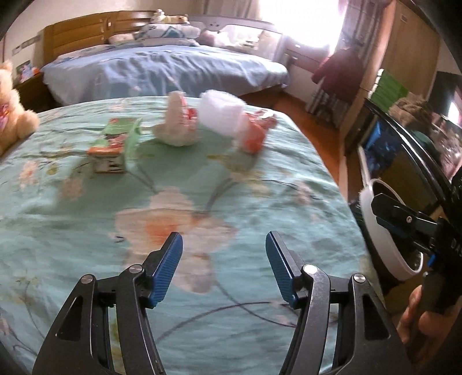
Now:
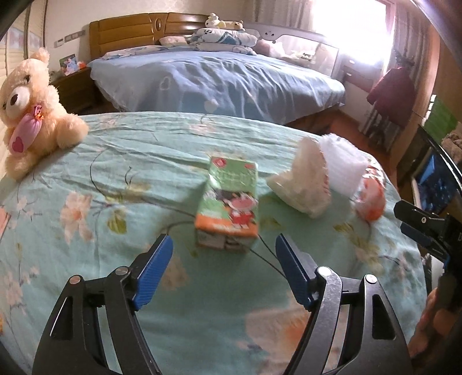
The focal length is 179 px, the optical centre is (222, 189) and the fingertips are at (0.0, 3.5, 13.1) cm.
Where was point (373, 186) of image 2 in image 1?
[245, 120]
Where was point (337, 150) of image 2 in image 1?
[210, 100]
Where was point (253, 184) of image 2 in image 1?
[131, 128]
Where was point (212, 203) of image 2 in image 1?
[101, 141]
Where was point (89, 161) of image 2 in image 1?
[40, 141]
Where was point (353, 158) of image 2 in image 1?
[227, 103]
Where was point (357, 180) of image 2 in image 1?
[234, 120]
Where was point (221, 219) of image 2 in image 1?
[103, 147]
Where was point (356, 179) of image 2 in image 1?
[233, 120]
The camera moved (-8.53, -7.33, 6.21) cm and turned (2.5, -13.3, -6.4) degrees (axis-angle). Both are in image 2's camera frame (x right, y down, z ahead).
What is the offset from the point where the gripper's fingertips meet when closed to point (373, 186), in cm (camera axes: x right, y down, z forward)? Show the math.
Same point in image 1: (245, 120)
Lens distortion: too large to triangulate
Depth by eye ≈ 15.2 cm
Right of the camera ≈ 17.5 cm
Down from the camera ≈ -0.4 cm
Offset = (right, down, depth) − fingertips = (17.5, -0.4, 15.2) − (0.0, 3.5, 13.1) = (17.5, -3.9, 2.1) cm
Is that point where the fingertips would close? no
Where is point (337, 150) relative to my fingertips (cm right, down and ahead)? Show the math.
Same point in image 1: (210, 100)
Lens distortion: too large to triangulate
Depth by eye ≈ 18.1 cm
Right of the camera ≈ 13.9 cm
Down from the camera ≈ -4.7 cm
Offset = (right, down, depth) − fingertips = (13.9, -4.7, 18.1) − (0.0, 3.5, 13.1) = (13.9, -8.2, 5.0) cm
Is that point where the fingertips would close? no
